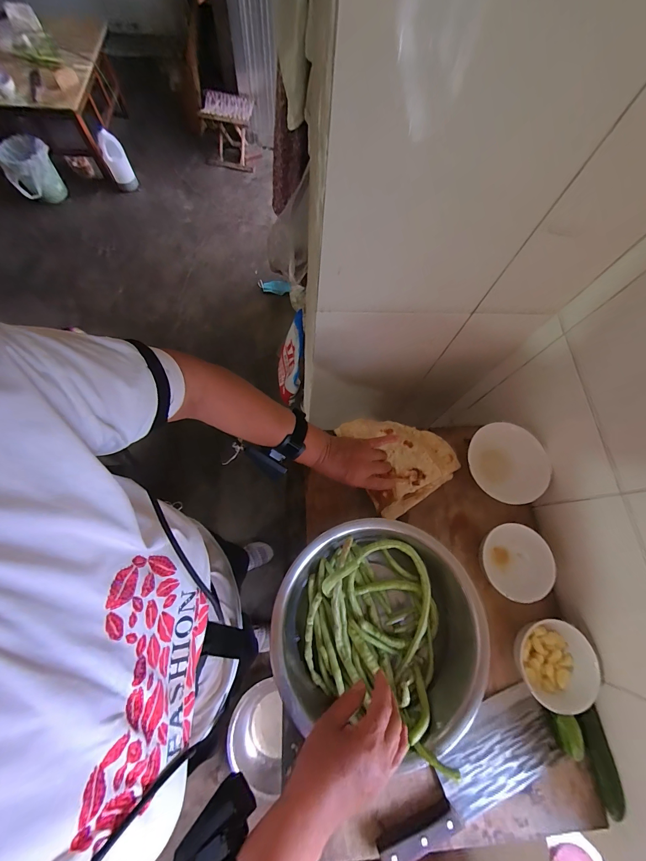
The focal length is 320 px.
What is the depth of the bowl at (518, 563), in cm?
50.4
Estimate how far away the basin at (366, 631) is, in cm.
46.0
